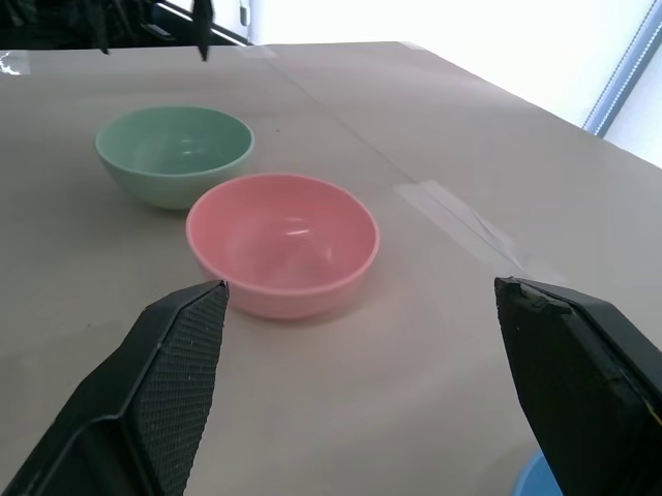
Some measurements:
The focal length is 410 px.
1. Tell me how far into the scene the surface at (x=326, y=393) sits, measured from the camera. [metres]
Maybe 0.250 metres.
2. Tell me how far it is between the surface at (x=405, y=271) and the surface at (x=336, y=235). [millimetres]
That's roughly 69 millimetres.
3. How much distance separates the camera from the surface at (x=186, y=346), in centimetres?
About 7.5 centimetres from the camera.
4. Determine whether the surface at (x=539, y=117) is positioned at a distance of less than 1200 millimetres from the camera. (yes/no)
yes
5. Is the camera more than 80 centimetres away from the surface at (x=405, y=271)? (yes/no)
no
